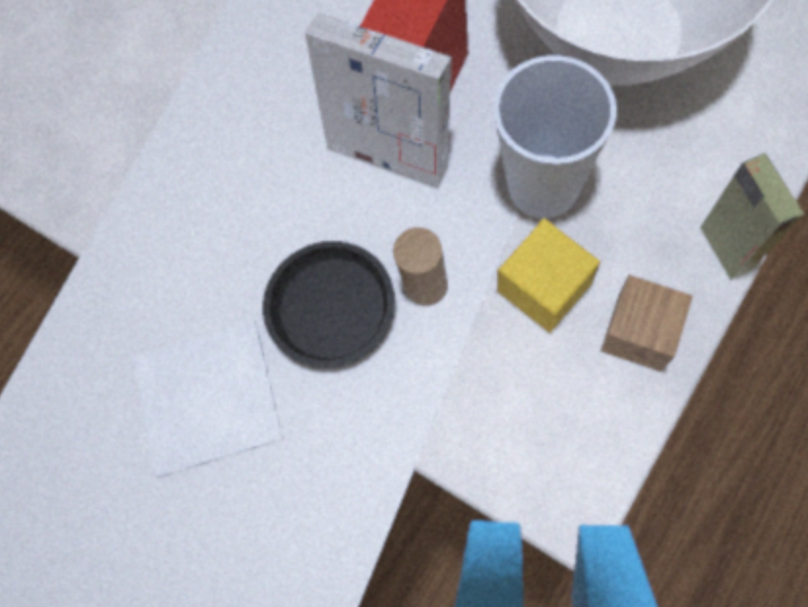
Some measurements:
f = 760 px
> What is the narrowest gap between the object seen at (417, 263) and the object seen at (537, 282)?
3.2 centimeters
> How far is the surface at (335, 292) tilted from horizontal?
0°
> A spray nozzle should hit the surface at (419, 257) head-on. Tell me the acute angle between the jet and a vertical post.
0°
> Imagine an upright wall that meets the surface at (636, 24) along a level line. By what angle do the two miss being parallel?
90°
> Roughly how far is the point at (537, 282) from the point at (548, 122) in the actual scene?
10.9 centimeters
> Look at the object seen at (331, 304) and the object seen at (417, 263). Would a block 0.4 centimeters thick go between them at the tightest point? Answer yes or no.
yes
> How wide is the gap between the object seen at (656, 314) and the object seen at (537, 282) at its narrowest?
1.8 centimeters
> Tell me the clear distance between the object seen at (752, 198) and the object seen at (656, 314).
4.2 centimeters
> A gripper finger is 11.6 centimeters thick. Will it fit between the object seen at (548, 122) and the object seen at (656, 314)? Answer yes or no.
no
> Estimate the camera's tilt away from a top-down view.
19°
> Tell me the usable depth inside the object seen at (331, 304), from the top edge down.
1.1 centimeters
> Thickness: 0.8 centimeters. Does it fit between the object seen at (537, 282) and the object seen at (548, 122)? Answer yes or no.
yes
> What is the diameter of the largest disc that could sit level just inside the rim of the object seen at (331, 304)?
7.4 centimeters
